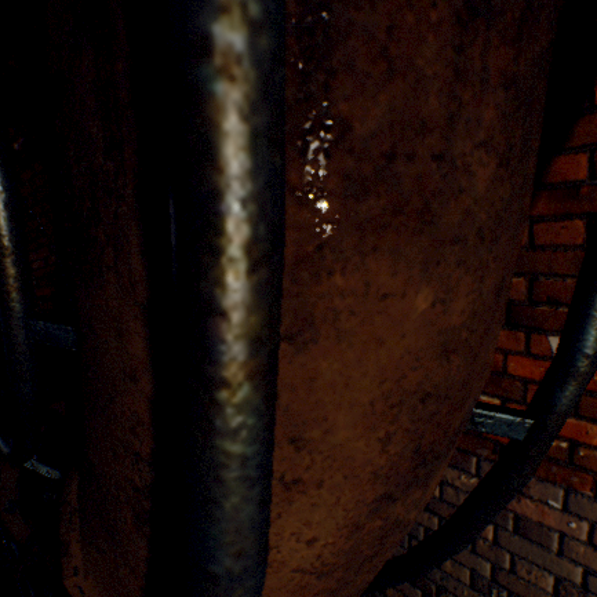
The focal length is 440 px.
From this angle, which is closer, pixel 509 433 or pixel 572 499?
pixel 509 433

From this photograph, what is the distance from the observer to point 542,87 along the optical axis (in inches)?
33.0

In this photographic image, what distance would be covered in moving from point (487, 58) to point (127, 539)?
3.69 ft

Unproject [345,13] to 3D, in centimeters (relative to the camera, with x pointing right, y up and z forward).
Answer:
(5, 34, 58)

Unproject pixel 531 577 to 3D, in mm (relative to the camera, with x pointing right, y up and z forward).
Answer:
(906, -1091, 1695)

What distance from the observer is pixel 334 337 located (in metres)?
0.68

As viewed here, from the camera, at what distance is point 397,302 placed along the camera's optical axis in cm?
68

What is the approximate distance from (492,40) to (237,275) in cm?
56

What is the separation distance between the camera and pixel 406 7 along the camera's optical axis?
597 mm

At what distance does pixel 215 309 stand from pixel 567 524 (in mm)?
1788

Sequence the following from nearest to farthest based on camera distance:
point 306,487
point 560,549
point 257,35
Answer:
point 257,35 < point 306,487 < point 560,549

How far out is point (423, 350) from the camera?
0.74 meters

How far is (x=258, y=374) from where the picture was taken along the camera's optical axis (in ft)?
1.22

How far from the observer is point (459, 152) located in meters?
0.67

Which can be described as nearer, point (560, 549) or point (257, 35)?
point (257, 35)

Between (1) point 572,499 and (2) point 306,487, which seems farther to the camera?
(1) point 572,499

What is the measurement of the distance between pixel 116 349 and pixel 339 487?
1.56 feet

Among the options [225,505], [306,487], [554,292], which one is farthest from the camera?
[554,292]

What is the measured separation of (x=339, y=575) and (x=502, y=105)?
94 centimetres

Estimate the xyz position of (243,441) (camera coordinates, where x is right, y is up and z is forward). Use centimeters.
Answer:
(-5, -13, 38)

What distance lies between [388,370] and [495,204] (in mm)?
306

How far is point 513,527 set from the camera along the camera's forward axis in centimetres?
172

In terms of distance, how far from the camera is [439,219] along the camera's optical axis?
0.68 metres
